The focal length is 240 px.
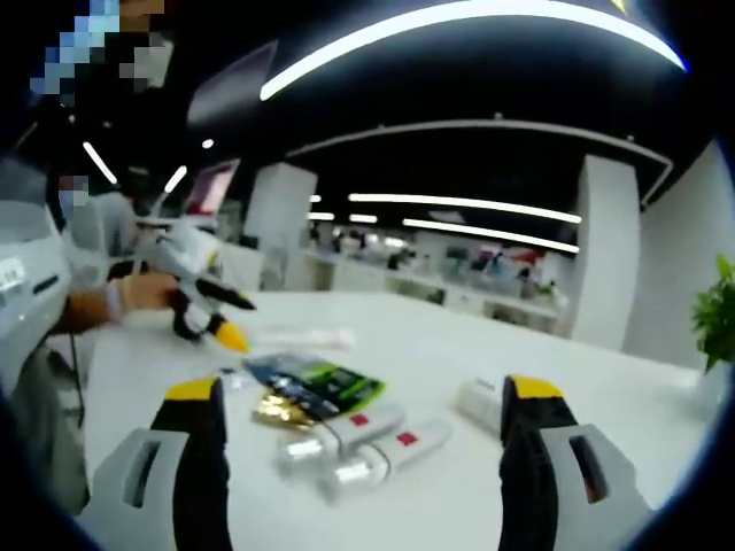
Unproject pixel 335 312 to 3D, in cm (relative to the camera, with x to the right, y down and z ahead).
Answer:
(-7.8, 9.9, 65.8)

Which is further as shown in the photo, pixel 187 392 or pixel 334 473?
pixel 334 473

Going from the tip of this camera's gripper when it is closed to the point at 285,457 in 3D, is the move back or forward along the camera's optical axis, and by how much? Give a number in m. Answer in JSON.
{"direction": "forward", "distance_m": 0.022}

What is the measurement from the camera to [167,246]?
0.855ft

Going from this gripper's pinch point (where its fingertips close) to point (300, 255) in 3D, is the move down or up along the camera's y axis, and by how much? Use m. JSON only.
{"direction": "up", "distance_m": 0.403}

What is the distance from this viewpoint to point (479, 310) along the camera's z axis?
7.294 feet

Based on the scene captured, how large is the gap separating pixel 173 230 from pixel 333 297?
637 millimetres

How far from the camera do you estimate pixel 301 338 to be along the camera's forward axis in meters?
0.402

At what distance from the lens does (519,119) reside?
5.983 ft

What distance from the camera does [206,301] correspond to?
294mm

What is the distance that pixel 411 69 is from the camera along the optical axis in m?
1.849

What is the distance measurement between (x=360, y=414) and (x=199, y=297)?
0.872ft

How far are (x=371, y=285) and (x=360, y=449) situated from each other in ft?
9.714

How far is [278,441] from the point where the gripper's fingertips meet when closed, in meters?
0.128

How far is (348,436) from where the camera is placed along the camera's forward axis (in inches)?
6.30

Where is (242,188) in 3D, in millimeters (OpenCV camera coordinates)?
(-2569, -1856, 4462)

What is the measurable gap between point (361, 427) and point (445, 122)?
3129 mm

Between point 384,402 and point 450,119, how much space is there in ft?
10.104

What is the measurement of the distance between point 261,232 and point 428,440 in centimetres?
471.4

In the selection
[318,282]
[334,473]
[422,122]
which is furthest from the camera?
[318,282]

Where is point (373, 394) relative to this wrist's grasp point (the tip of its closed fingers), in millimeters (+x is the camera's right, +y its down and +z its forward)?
(0, 89, 148)

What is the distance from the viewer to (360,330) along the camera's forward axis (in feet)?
1.783

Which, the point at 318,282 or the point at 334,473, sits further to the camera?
the point at 318,282

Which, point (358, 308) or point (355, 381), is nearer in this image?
point (355, 381)

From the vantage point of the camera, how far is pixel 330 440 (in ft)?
0.502

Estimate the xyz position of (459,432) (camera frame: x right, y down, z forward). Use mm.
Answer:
(104, 171, 213)

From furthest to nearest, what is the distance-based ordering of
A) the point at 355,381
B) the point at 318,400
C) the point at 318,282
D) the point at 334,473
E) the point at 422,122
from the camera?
the point at 318,282
the point at 422,122
the point at 355,381
the point at 318,400
the point at 334,473
